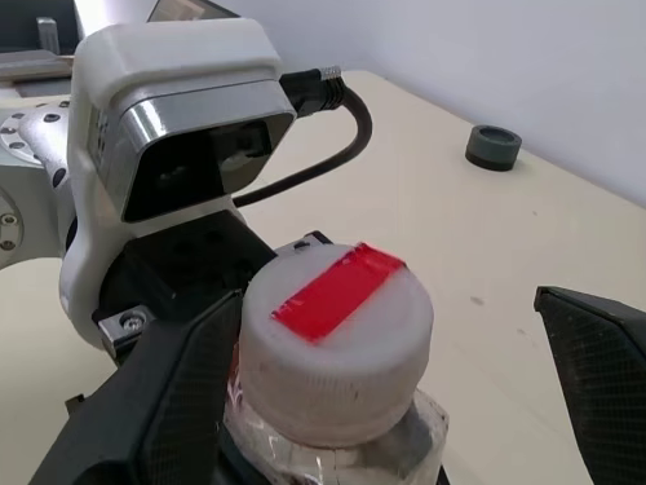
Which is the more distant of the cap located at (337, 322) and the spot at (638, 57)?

The spot at (638, 57).

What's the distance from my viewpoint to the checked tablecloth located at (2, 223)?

Not in this picture.

